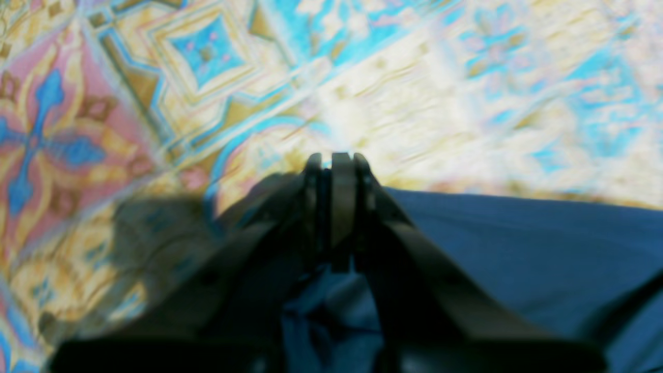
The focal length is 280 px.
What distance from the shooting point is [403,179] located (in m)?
0.177

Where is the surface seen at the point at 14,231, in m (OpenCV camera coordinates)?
(-0.149, 0.020, 0.127)

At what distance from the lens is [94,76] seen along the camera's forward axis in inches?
5.41

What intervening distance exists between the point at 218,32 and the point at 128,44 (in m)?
0.044

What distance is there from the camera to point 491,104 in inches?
7.76

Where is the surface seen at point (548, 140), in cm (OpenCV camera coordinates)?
(15.9, -3.6, 20.9)

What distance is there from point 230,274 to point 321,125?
119 millimetres

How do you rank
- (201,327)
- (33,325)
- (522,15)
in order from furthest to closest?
1. (522,15)
2. (33,325)
3. (201,327)

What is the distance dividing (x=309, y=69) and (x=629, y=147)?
10.73 inches

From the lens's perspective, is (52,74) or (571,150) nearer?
(52,74)

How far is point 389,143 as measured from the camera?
0.177m

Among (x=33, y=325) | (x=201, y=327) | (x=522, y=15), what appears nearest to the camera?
(x=201, y=327)

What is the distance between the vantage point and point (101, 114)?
138 mm

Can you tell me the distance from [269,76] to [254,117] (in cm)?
2.5

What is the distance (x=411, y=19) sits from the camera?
185 millimetres

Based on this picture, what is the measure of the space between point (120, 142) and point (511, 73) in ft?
0.822

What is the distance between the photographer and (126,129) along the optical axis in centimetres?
14.0

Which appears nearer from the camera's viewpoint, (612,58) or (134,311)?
(134,311)

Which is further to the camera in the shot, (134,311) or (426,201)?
(426,201)

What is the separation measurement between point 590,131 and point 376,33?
0.619 feet

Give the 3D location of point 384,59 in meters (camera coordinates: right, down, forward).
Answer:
(0.031, -0.082, 0.178)

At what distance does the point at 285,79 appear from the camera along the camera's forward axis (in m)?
0.162

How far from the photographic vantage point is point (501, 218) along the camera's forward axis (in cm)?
18.5
